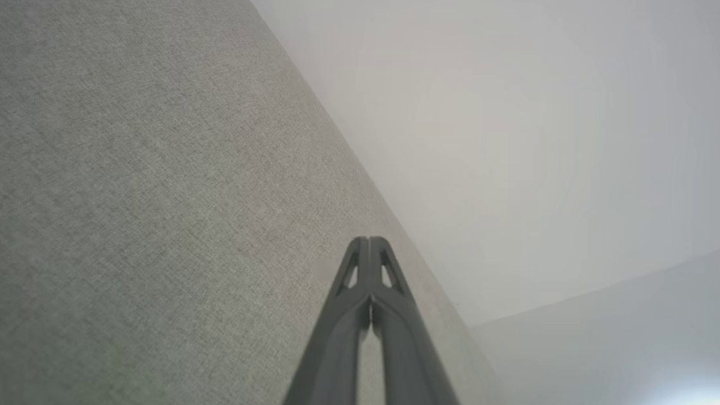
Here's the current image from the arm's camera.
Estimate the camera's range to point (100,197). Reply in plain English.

Maybe 16.0cm.

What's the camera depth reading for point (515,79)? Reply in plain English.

I'd estimate 49.8cm.

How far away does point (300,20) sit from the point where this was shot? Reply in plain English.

I'd estimate 51.9cm.

